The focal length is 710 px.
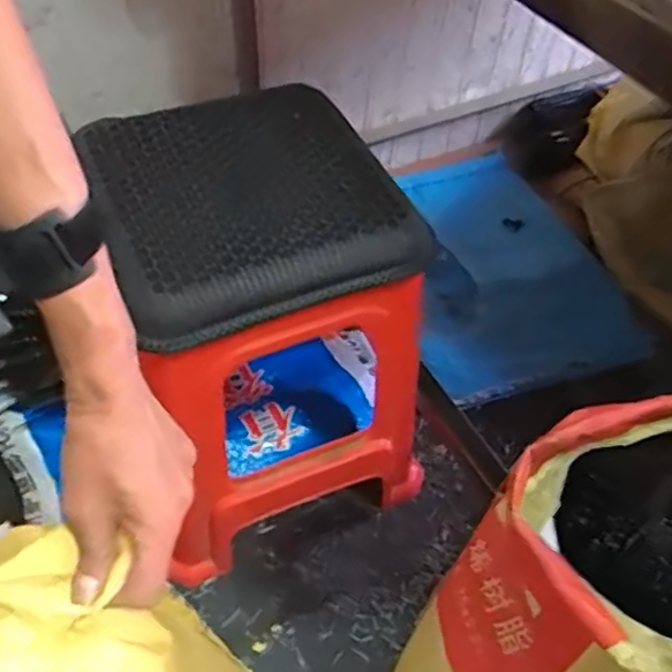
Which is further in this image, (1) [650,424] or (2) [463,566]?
(2) [463,566]

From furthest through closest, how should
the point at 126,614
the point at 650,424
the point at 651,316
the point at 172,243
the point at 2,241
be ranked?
the point at 651,316 > the point at 172,243 > the point at 650,424 > the point at 126,614 > the point at 2,241

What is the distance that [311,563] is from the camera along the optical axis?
100.0 centimetres

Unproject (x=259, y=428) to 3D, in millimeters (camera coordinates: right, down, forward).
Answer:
(-115, 139, 1065)

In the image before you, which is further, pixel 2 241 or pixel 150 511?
pixel 150 511

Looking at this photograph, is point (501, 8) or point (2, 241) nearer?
point (2, 241)

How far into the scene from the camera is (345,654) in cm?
92.2

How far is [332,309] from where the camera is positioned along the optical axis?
0.683 m

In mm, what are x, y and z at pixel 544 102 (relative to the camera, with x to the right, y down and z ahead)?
(480, -538, 1628)

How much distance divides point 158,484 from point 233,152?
0.446m

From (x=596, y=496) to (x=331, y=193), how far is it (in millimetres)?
371

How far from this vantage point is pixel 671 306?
1.253 metres

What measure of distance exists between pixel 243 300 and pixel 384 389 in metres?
0.284

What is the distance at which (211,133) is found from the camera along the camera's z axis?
0.755 meters

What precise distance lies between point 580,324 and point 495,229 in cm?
33.1

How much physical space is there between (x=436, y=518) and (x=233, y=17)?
83.0cm

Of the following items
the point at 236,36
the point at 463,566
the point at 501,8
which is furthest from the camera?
the point at 501,8

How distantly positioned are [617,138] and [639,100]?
0.093 meters

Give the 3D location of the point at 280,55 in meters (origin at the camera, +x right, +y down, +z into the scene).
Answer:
(-0.096, -0.488, 1.231)

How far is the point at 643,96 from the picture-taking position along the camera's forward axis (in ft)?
4.288

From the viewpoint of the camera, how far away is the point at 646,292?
133.2 centimetres

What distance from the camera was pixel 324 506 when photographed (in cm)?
105.3

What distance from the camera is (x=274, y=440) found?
1.049 m
